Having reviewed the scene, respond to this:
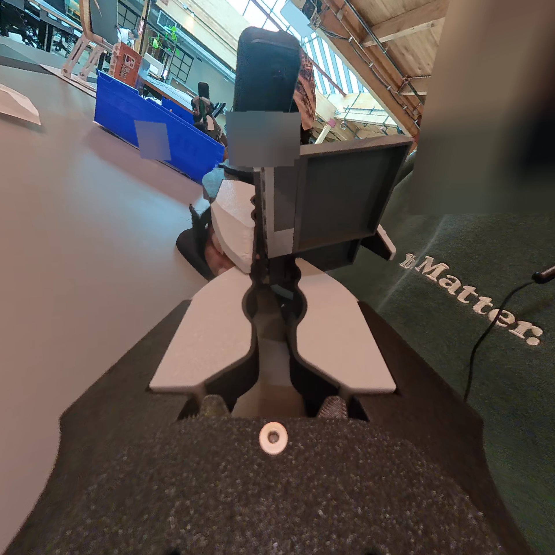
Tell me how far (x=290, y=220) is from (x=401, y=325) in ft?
0.493

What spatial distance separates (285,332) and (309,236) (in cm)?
19.4

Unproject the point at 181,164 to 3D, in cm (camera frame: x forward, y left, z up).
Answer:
(60.4, 24.8, 29.4)

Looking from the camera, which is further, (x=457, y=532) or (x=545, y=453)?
(x=545, y=453)

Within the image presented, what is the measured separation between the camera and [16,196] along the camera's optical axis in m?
0.222

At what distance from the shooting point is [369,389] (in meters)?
0.063

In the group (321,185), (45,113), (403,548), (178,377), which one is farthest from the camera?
(45,113)

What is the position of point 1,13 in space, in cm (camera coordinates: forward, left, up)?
(250.6, 296.6, 283.9)

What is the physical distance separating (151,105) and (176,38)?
6.401 metres

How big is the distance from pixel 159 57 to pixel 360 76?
407.3cm

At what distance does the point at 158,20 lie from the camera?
4582mm

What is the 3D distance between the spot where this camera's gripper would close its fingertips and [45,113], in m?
0.594

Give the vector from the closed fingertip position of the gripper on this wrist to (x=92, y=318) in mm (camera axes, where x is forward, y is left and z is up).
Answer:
(26, 133, -39)

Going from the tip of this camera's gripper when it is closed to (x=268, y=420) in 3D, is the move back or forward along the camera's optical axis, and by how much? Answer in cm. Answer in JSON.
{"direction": "back", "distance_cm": 9.2}

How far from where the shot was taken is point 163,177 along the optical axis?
495mm

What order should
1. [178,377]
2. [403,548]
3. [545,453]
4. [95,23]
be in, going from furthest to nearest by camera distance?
1. [95,23]
2. [545,453]
3. [178,377]
4. [403,548]

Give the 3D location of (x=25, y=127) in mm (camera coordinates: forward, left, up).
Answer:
(337, 365, 217)

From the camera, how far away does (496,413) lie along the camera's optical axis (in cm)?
14.1

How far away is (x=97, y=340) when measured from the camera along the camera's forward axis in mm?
159

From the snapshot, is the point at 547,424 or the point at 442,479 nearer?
the point at 442,479

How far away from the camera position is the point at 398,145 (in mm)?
92

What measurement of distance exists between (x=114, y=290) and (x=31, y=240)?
0.077 metres

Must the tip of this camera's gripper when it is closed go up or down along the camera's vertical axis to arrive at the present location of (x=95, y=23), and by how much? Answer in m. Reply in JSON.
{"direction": "up", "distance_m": 0.755}

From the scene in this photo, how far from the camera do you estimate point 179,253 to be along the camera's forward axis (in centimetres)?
29.7

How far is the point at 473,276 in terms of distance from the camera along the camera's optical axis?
18.1 centimetres

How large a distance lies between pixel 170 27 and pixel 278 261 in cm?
710.1

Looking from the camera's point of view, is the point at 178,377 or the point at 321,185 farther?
the point at 321,185
